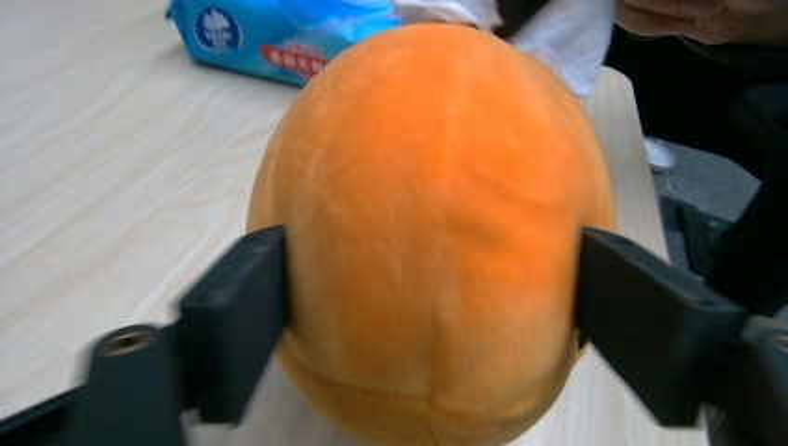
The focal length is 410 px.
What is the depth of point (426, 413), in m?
0.076
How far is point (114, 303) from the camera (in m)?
0.162
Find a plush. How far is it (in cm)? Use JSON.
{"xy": [433, 183], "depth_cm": 7.4}
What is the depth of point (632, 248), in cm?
8.1
